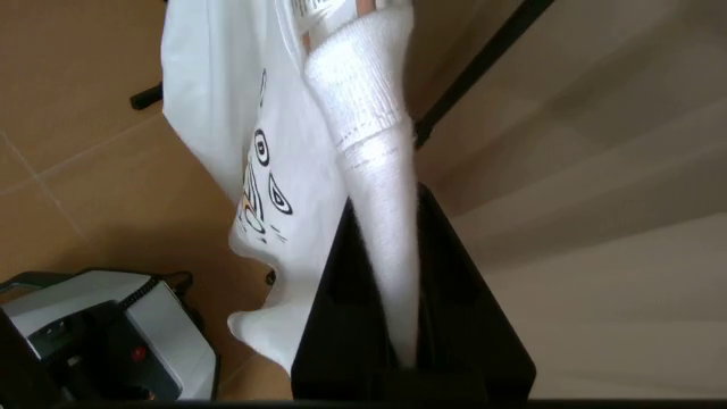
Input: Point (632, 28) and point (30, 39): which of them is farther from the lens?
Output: point (30, 39)
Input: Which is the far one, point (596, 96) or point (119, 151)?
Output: point (119, 151)
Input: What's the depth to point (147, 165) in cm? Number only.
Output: 109.0
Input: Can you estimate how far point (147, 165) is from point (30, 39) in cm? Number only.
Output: 49.1
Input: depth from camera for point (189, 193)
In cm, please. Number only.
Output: 111.2
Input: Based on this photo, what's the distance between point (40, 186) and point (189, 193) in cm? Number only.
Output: 37.2
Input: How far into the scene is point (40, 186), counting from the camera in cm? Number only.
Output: 97.5
